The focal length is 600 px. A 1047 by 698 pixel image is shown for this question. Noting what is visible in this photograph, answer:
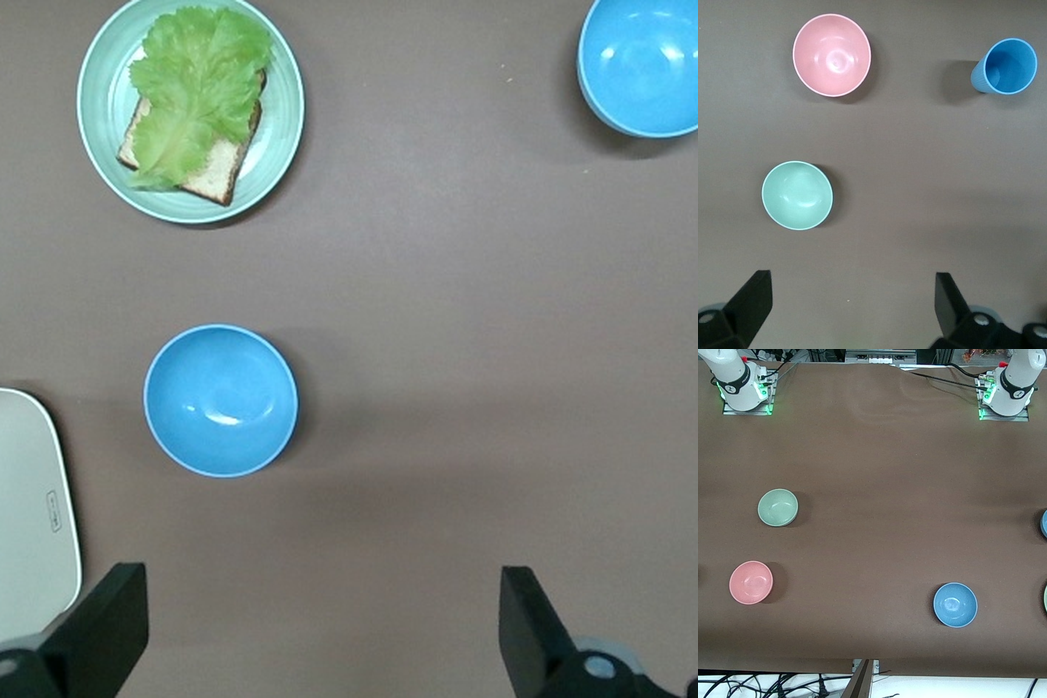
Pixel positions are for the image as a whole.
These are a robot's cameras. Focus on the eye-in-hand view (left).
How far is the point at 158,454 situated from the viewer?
587mm

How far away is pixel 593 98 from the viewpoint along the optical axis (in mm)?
476

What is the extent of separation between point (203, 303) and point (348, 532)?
26.0 cm

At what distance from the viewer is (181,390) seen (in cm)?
54.7

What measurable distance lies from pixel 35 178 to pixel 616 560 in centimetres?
66.0

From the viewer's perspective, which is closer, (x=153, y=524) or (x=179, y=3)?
(x=179, y=3)

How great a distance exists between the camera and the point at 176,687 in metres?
0.616

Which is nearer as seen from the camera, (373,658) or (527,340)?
(527,340)

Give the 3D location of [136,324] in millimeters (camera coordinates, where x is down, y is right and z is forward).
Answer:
(-23, -202, 574)

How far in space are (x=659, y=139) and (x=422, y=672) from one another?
0.553m

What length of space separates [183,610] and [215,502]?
121mm

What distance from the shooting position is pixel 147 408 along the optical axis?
0.525 meters

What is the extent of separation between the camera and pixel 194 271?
22.18 inches

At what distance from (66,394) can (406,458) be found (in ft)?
1.100

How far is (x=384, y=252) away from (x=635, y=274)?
0.229 m

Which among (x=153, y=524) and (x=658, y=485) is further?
(x=153, y=524)

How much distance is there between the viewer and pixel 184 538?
0.595 meters

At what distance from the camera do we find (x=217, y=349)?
1.784ft

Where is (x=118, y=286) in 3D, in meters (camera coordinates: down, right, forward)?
(-0.059, -0.218, 0.570)

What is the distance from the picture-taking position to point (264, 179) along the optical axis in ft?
1.754

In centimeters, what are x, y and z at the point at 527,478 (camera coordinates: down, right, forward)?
(12.2, 16.9, 56.3)
